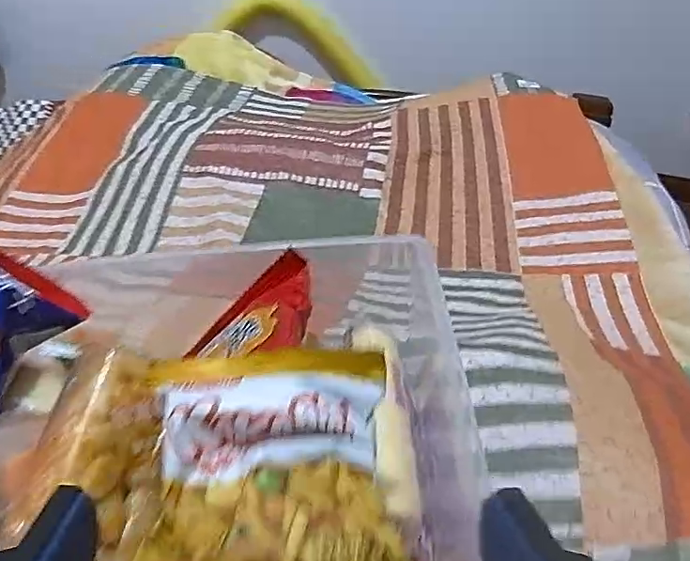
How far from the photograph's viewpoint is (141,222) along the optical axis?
0.53m

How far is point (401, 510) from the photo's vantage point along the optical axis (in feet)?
0.41

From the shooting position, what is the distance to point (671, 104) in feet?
4.72

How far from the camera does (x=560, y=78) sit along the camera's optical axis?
4.770ft

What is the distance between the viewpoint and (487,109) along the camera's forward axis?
628 millimetres

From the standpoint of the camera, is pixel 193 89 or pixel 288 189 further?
pixel 193 89

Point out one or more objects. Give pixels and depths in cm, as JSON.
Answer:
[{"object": "yellow snack bag", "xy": [275, 470], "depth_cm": 12.9}]

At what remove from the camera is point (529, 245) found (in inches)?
18.67

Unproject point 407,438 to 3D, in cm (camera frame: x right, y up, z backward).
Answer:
(1.7, -4.0, -14.5)

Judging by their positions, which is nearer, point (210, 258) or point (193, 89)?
point (210, 258)

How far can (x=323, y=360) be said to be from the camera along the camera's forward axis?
149 millimetres

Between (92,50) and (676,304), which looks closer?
(676,304)

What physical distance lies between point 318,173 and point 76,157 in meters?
0.29

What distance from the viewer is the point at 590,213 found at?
48.3 cm

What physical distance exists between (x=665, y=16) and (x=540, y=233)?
127.2 cm

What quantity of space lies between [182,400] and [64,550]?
2.40 inches

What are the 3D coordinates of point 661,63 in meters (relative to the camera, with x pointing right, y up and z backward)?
(0.887, 0.624, -1.371)

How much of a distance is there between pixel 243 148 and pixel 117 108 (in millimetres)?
215
